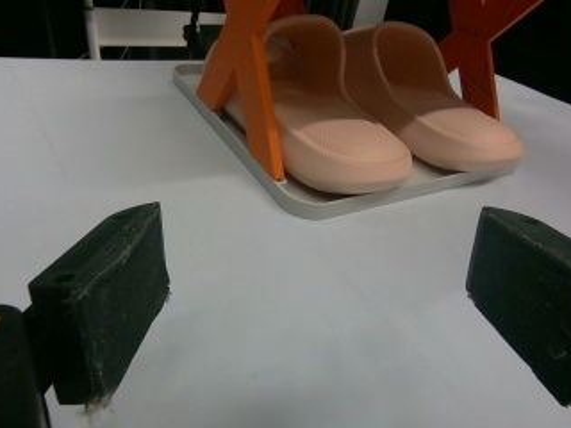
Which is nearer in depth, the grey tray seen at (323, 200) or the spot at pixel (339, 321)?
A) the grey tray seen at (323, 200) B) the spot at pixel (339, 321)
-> B
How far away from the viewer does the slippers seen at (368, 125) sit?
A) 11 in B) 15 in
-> A
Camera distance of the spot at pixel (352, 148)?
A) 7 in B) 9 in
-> B
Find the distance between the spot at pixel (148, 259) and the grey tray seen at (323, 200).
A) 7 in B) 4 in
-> A
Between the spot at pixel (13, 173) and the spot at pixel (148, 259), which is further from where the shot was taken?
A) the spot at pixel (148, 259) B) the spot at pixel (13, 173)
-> B
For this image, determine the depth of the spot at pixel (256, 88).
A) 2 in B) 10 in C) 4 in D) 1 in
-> B
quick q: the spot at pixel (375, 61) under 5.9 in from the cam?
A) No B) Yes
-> A
